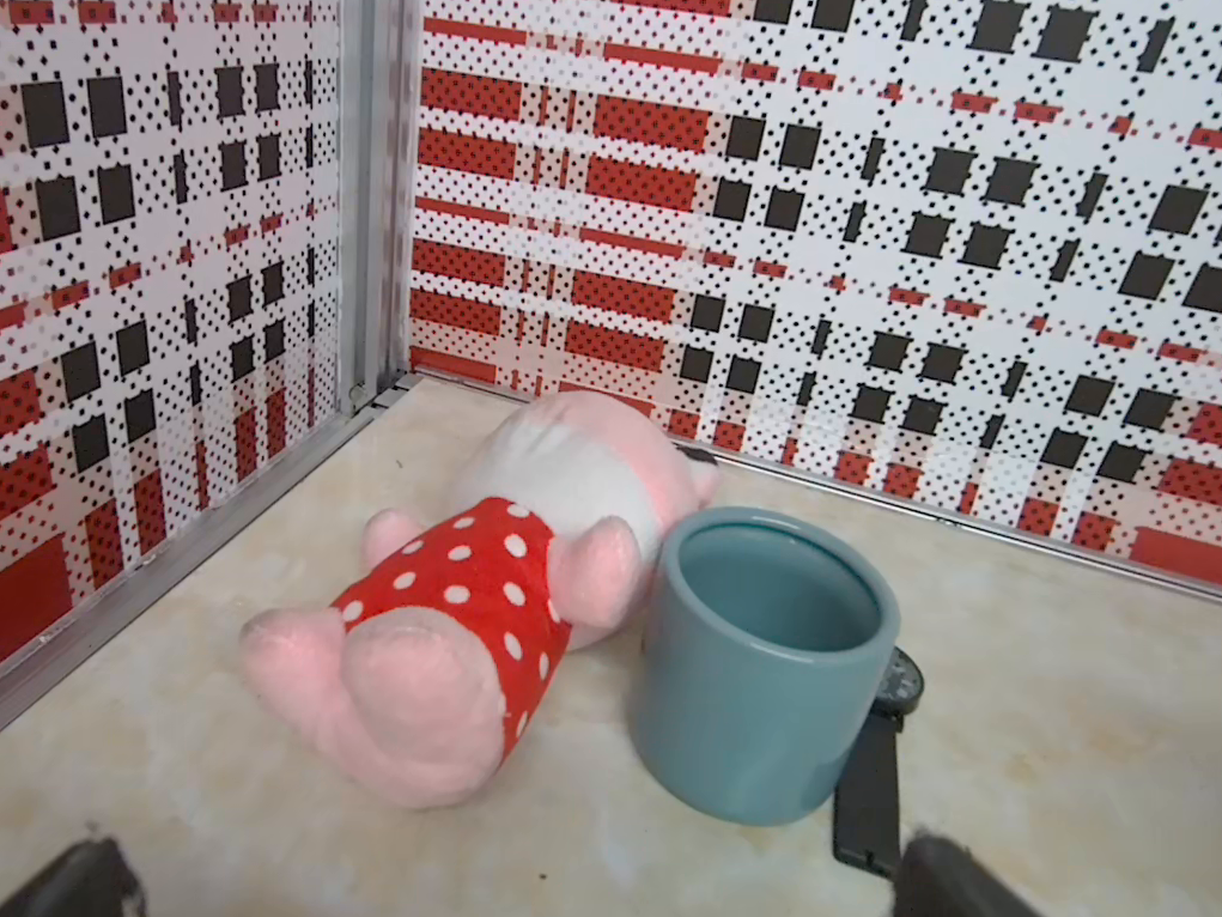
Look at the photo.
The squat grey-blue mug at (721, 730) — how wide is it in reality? ~7.1 centimetres
